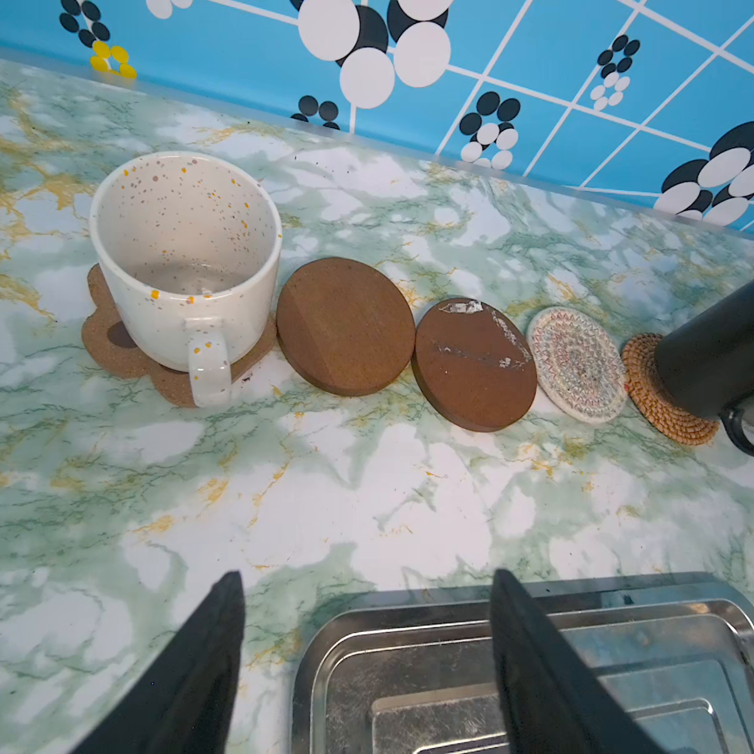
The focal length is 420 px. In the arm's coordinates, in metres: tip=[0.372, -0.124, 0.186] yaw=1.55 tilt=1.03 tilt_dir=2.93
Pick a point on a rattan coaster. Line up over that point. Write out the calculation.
Rattan coaster: at (651, 391)
Spot straight below the gripper: (271, 608)
Offset right in the picture ≈ 0.330 m
Offset up in the picture ≈ 0.162 m
Picture right, in the arm's axes = (cos(yaw), sin(yaw)) = (cos(1.55), sin(1.55)) = (0.021, 1.000)
Picture up, in the arm's axes = (-sin(yaw), cos(yaw)) = (-1.000, 0.021)
Move = offset right × picture right + offset up × picture up = 0.330 × (0.021, 1.000) + 0.162 × (-1.000, 0.021) = (-0.155, 0.333) m
Goal = tip + move = (0.372, -0.124) + (-0.155, 0.333) = (0.217, 0.209) m
Distance to move = √((-0.155)² + 0.333²) = 0.367 m
Lined up before moving (within 0.02 m)? 0.367 ≥ 0.02, so no
